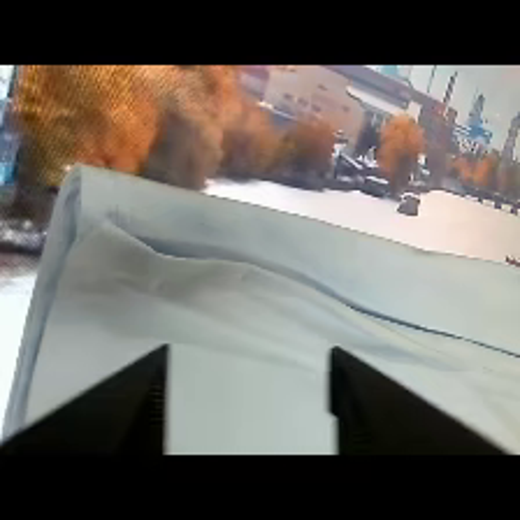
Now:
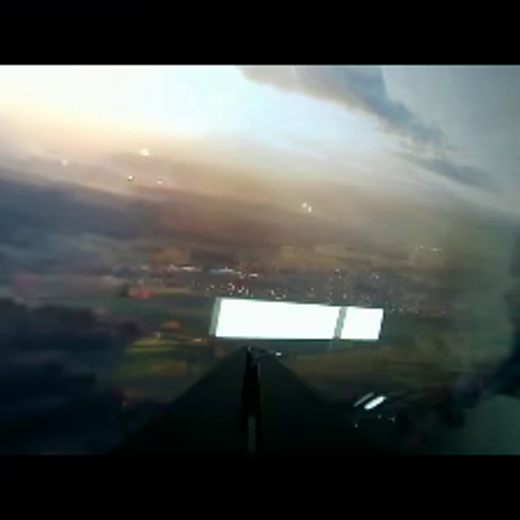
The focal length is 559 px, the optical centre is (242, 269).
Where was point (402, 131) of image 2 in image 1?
out of view
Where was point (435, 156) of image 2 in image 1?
out of view
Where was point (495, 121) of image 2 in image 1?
out of view
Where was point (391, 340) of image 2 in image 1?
out of view
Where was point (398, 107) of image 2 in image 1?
out of view
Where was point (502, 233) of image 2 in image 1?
out of view
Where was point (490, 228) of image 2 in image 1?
out of view
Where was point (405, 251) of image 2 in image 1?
out of view
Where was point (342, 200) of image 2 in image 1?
out of view
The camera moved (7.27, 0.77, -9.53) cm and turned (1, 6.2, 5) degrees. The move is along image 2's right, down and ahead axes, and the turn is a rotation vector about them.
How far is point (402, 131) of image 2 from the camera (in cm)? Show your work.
Match in image 1: out of view, so can't triangulate
Depth by eye ≈ 59.8 cm
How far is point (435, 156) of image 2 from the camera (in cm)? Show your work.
Match in image 1: out of view, so can't triangulate
Depth by eye ≈ 63.8 cm
